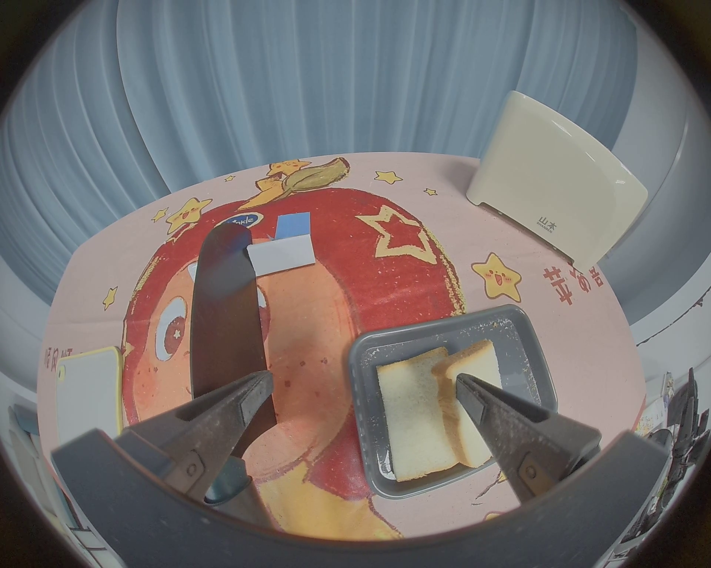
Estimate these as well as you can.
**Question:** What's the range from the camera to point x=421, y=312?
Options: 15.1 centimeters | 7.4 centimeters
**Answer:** 15.1 centimeters

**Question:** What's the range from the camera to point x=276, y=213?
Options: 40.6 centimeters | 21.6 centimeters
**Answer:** 21.6 centimeters

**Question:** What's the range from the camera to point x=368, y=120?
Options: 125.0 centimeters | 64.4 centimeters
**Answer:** 64.4 centimeters

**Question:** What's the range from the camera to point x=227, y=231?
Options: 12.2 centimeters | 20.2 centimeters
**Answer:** 12.2 centimeters

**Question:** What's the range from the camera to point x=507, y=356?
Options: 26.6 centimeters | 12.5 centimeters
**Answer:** 12.5 centimeters

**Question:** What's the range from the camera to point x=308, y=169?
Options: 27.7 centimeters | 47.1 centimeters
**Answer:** 27.7 centimeters

